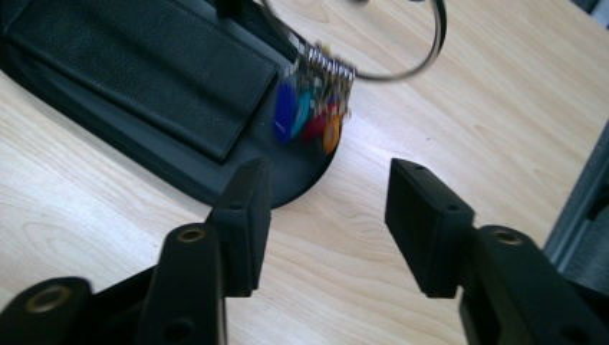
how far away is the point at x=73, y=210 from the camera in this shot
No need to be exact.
I'd say 0.25 m.
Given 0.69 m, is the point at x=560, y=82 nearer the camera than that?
Yes.
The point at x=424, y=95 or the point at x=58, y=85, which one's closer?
The point at x=58, y=85, it seems.
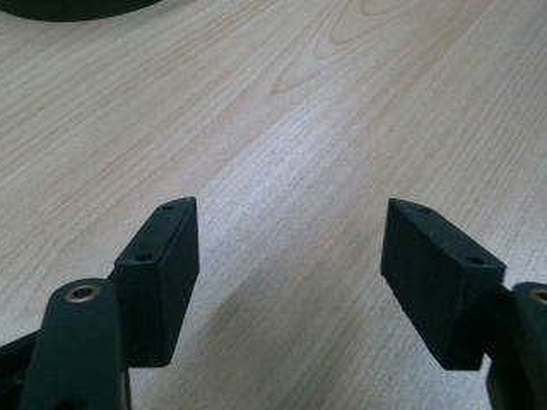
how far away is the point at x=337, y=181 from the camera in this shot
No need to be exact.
I'd say 0.14 m.
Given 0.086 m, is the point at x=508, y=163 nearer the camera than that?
No.
